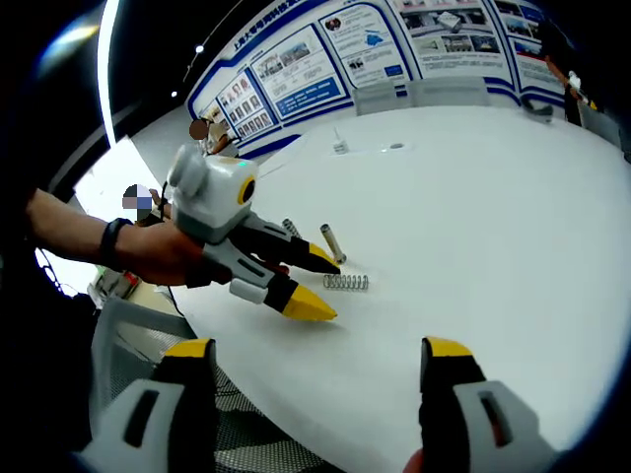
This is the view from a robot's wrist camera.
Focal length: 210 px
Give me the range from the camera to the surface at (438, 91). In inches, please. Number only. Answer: 26.5
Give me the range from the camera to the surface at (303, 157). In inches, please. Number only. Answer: 28.7
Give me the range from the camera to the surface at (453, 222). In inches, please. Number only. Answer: 9.3
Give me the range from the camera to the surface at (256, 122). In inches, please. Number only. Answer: 111.5
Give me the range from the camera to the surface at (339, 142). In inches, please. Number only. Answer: 21.7
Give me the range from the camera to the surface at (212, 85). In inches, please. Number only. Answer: 98.7
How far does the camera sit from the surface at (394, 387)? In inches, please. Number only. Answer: 5.3
